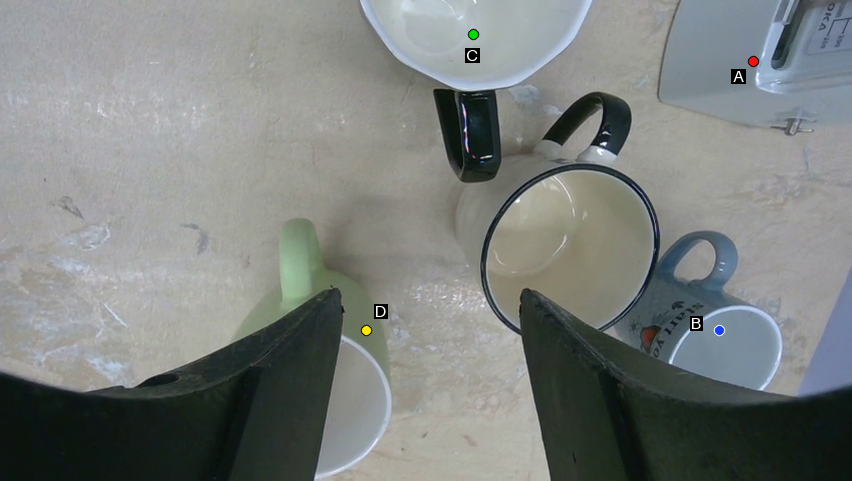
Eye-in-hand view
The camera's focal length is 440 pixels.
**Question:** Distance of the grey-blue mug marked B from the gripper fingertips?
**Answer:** 21.2 cm

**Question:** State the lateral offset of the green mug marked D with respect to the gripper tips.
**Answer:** 3.0 cm to the left

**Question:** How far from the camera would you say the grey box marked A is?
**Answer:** 21.4 cm

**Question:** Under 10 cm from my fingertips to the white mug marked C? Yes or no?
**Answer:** no

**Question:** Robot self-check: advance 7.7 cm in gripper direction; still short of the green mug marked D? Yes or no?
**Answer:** no

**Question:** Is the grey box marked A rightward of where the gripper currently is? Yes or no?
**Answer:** yes

